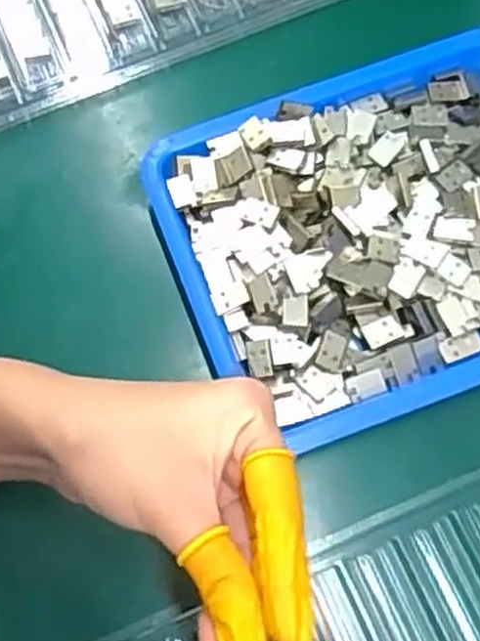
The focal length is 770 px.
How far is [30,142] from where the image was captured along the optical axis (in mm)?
425

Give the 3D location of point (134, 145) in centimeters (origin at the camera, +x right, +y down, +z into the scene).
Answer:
(-6.0, -9.9, 42.6)

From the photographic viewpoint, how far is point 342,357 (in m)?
0.379

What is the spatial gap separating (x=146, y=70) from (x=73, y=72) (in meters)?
0.044

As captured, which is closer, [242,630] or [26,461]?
[242,630]

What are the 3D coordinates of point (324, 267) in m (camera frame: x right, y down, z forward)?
(0.041, -0.026, 0.381)

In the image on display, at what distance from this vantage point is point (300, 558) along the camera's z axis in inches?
10.30

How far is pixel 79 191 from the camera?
0.416 m

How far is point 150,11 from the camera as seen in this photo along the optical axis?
434 mm

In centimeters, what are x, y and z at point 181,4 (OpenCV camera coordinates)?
(-3.4, -18.6, 43.5)

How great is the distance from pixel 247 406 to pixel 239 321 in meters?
0.101

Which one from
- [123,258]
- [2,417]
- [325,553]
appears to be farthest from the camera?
[123,258]

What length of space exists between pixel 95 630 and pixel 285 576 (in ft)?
0.478

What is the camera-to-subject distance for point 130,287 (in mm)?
419

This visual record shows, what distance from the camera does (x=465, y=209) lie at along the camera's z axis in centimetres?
39.4

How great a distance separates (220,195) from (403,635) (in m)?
0.216

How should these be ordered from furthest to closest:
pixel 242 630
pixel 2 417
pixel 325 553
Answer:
pixel 325 553 > pixel 2 417 > pixel 242 630

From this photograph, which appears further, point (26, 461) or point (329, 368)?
point (329, 368)

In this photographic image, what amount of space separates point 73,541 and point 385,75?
0.286m

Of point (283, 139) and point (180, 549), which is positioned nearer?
point (180, 549)

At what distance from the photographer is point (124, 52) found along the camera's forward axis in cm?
42.9

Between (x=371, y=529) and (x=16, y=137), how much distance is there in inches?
10.95

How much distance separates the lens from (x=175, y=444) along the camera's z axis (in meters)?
0.276
